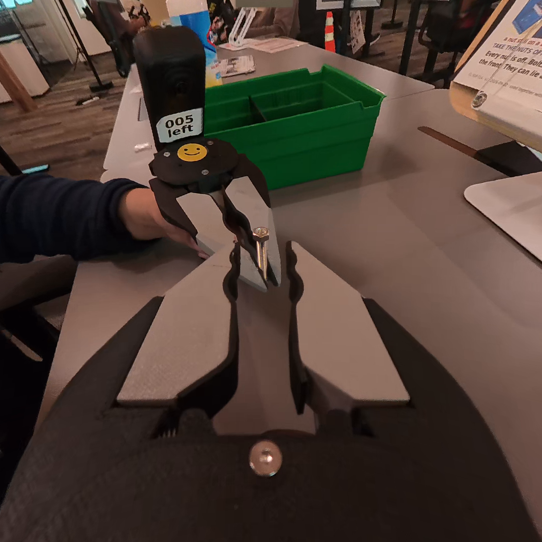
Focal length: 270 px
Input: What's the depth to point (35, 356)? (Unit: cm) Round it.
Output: I'd say 106 cm.
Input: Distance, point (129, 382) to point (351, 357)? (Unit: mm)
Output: Straight line: 57 mm.
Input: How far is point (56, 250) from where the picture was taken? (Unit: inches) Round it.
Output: Looks like 14 in.
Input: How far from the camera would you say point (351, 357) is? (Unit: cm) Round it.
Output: Approximately 7 cm.
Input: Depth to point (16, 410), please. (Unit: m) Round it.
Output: The camera is 0.29 m from point (16, 410).
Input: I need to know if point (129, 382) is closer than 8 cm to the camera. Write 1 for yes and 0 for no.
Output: 1
